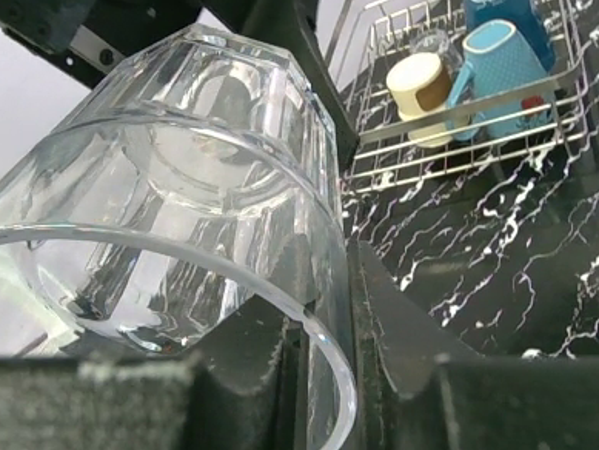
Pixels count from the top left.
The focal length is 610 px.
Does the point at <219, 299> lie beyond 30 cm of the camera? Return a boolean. false
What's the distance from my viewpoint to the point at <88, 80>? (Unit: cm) about 21.6 cm
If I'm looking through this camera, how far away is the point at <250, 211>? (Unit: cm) about 10.1 cm
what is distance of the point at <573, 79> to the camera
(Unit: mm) about 519 mm
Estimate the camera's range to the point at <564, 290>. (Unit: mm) about 499 mm
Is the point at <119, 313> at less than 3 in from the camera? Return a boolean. false
